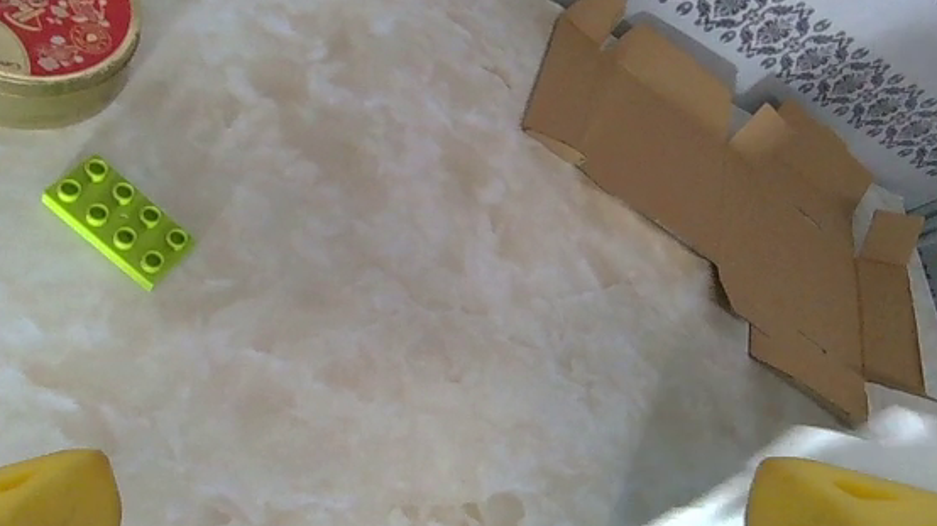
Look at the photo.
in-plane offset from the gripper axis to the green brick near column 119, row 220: Left 14 cm, then down 5 cm.
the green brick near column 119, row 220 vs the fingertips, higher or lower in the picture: Higher.
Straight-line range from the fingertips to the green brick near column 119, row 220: 26 cm.
